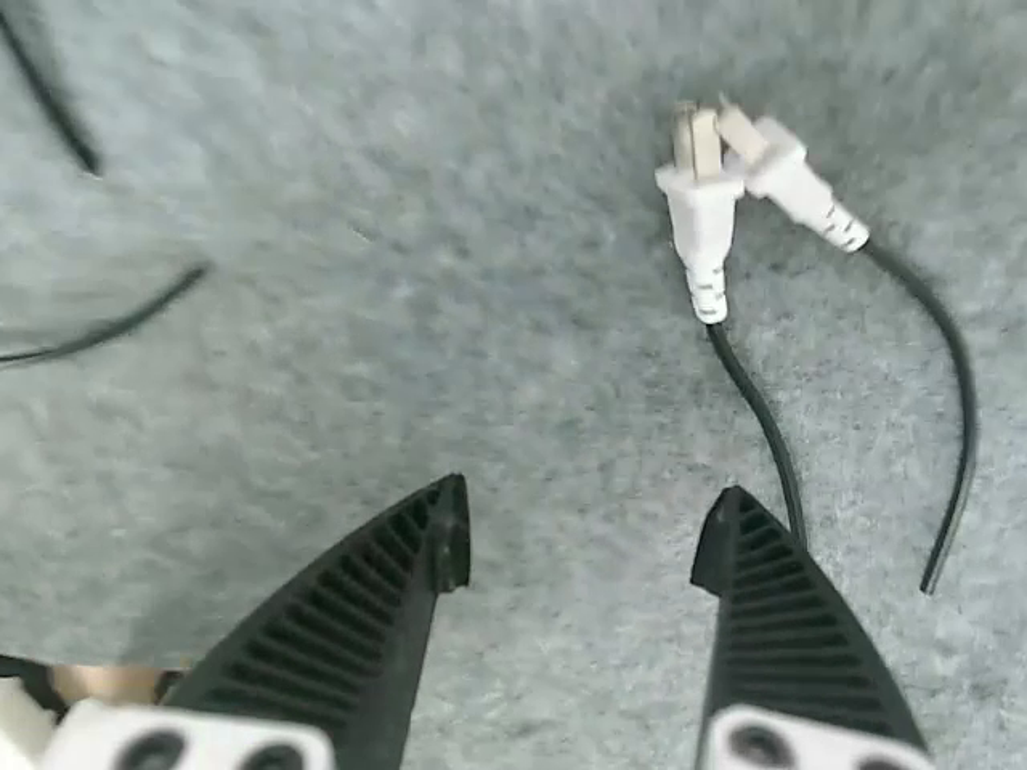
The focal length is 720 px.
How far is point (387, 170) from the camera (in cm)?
17.9
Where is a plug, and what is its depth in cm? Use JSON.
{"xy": [700, 191], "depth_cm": 16.6}
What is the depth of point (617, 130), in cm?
17.9
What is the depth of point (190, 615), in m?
0.21
